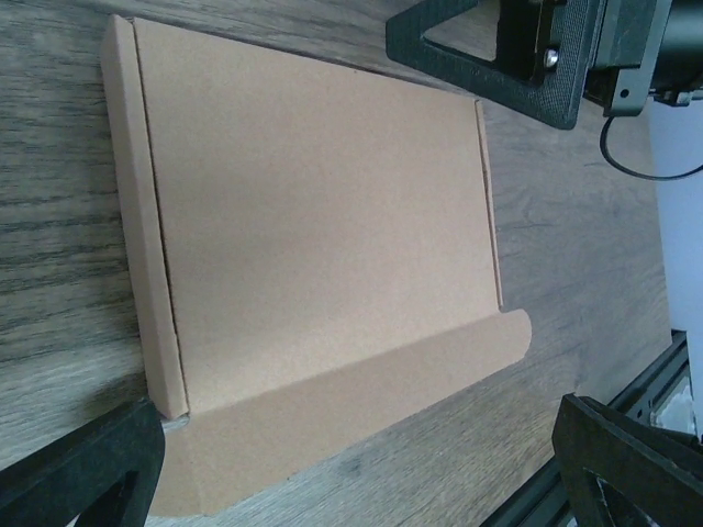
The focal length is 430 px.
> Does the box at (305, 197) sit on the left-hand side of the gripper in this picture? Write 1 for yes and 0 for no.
1
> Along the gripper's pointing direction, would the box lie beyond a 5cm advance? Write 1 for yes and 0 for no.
1
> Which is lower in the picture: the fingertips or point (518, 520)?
point (518, 520)
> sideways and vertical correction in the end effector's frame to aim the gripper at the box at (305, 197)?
2.1cm to the left, 2.4cm up
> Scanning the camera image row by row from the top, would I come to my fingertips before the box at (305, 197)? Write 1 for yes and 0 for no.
0
